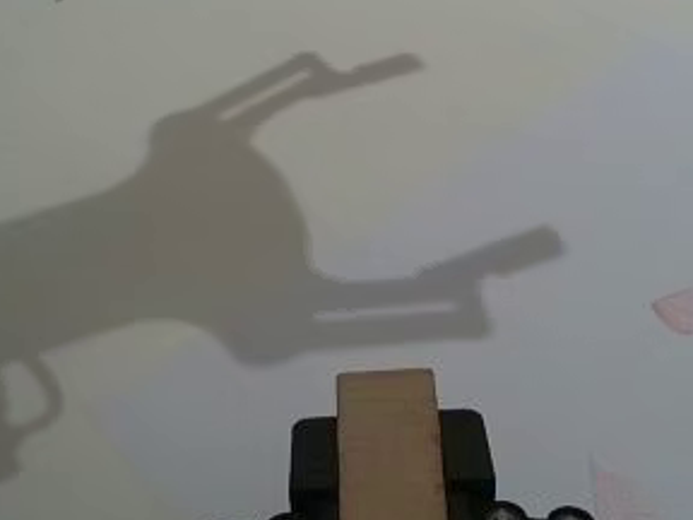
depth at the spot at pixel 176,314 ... 0.233m
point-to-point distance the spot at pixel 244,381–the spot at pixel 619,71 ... 0.155m
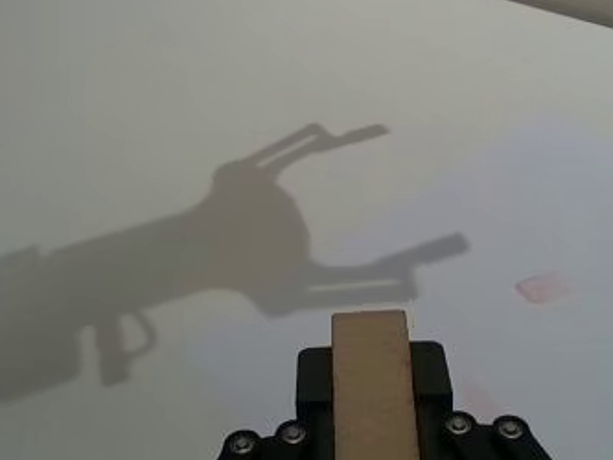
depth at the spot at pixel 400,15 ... 0.439m
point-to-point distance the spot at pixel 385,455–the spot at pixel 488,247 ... 0.161m
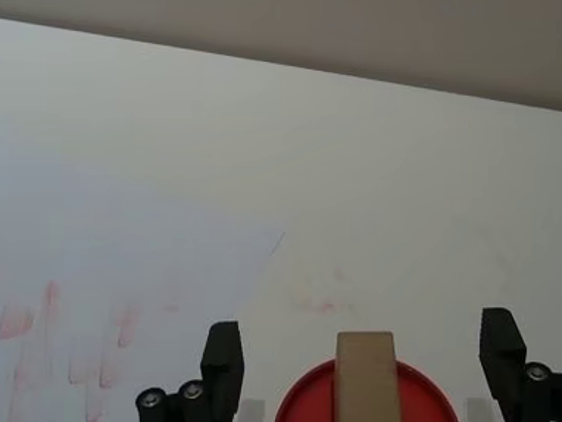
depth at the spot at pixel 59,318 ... 0.248m
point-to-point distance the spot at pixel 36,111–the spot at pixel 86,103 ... 0.027m
